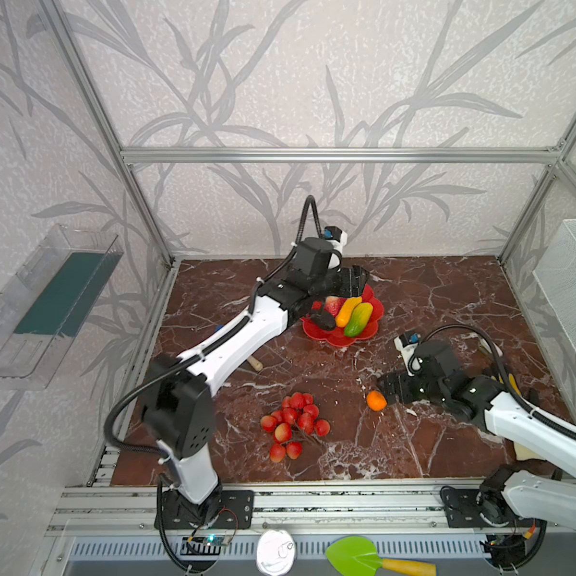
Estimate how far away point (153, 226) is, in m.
1.127
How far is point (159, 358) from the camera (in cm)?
47.8
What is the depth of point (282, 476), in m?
0.801
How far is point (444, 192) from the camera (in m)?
1.088
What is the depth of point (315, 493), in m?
0.789
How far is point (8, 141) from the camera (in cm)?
64.9
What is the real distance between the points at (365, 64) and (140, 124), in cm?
58.2
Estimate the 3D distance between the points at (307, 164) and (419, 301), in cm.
54.4
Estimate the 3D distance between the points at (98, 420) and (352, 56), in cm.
108.0
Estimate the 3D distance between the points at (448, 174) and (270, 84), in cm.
55.6
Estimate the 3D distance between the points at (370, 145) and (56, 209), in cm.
77.3
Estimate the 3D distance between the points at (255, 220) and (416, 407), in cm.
74.1
